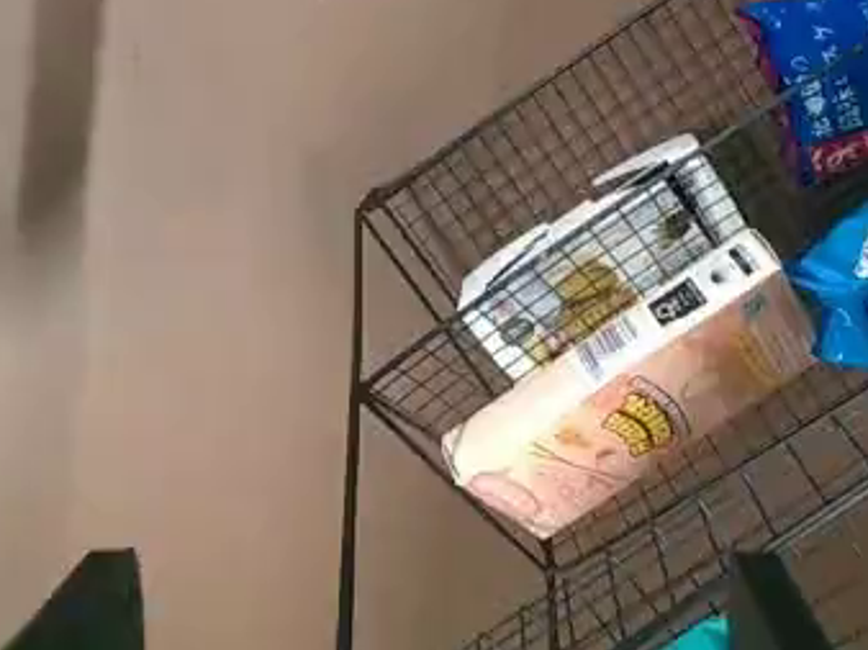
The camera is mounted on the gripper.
To find the boxed snack in a copy of this photo rotated 180 degrees, should you look on the right or left? Left.
Which way should the camera turn, right or left, for the boxed snack to leave the frame before whatever is at the centre of the current view does? Left.
